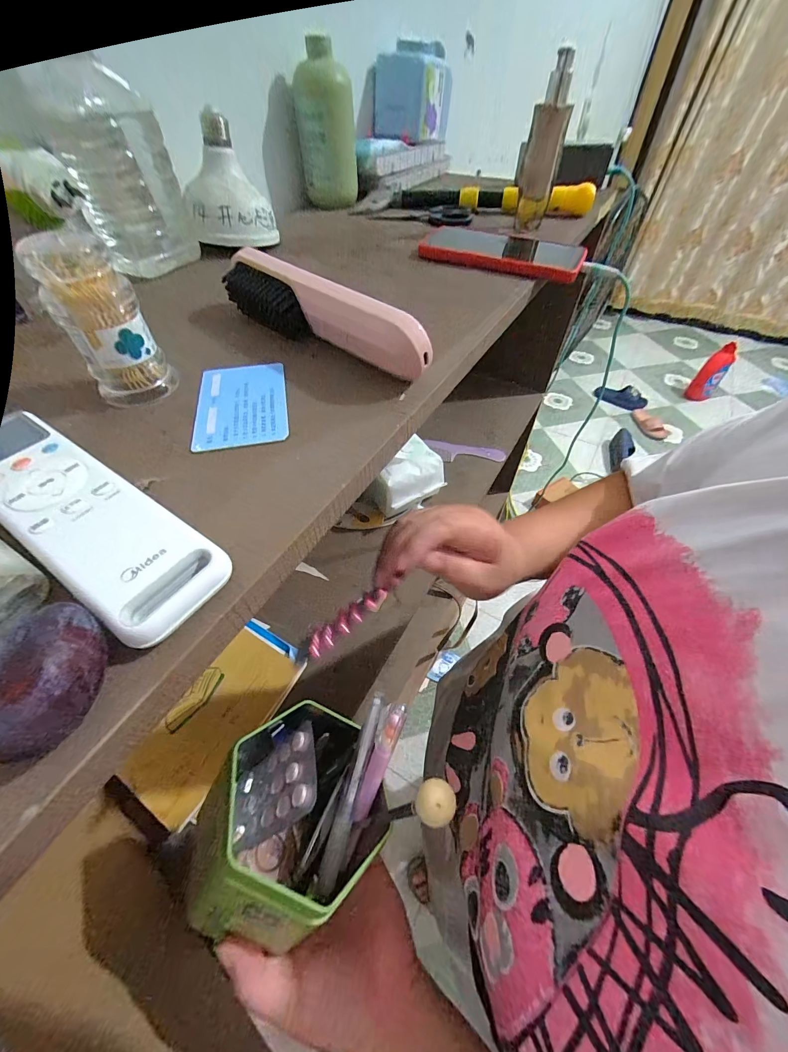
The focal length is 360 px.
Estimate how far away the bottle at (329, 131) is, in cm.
45.9
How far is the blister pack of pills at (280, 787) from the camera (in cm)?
24.3
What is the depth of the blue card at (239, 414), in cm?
22.9
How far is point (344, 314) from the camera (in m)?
0.244
